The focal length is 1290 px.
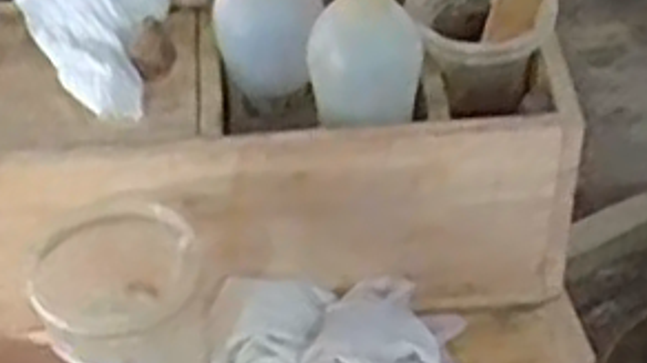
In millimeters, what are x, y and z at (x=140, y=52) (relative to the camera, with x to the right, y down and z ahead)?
(-127, -90, 918)

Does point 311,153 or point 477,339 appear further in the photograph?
point 477,339

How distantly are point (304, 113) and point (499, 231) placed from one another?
167mm

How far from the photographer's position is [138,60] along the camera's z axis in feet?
3.019

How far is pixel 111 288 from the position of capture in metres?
0.878

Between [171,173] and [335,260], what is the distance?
0.168m

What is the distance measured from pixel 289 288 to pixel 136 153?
0.175 metres

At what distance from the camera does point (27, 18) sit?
3.157 ft

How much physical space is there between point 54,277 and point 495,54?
1.115 feet

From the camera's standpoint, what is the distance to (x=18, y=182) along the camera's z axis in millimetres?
874

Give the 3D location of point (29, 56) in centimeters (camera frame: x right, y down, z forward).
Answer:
(-21.1, -9.0, 95.4)

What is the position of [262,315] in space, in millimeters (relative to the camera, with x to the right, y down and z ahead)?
(-44, 96, 935)

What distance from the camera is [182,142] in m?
0.875

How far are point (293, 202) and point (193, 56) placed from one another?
0.127m

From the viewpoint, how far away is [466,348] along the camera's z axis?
0.983 m

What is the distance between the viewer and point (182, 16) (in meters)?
0.989

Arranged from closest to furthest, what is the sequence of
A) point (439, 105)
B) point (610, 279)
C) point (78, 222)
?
point (78, 222)
point (439, 105)
point (610, 279)

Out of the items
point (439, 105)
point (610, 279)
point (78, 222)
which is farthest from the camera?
point (610, 279)

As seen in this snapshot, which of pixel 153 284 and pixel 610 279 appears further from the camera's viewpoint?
pixel 610 279

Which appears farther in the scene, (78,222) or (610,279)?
(610,279)

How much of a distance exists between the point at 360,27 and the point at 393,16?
0.026 meters

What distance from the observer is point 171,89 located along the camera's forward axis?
91.4 centimetres

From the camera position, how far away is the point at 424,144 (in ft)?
2.880
